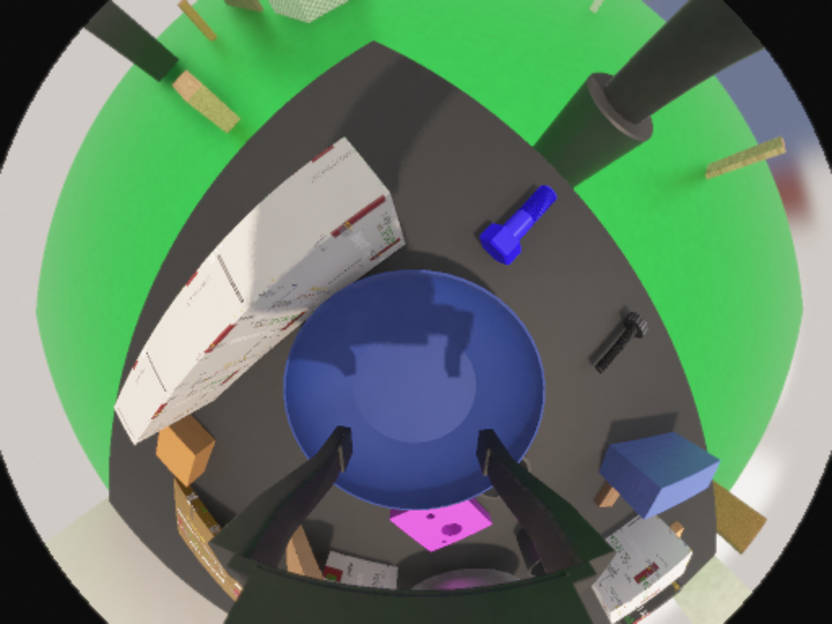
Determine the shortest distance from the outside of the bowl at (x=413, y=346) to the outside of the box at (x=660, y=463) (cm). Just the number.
13
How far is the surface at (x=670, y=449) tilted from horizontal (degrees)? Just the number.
90
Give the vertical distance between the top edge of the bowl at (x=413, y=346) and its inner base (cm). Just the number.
4
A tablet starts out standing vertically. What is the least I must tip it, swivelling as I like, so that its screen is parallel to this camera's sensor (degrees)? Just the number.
86
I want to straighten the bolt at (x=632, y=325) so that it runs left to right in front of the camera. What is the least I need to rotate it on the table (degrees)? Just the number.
42
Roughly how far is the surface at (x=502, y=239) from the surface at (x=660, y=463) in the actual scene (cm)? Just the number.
25
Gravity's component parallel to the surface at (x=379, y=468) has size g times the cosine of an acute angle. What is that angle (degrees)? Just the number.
48
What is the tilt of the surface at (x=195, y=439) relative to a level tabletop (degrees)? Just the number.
90
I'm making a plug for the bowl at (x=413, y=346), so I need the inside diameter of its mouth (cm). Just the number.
17
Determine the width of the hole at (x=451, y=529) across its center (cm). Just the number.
2
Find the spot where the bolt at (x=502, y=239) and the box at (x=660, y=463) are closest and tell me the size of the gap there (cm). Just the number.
21
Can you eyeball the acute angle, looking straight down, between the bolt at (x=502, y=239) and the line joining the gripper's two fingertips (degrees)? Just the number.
47
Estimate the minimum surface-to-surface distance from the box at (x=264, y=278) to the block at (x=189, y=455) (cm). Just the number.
5
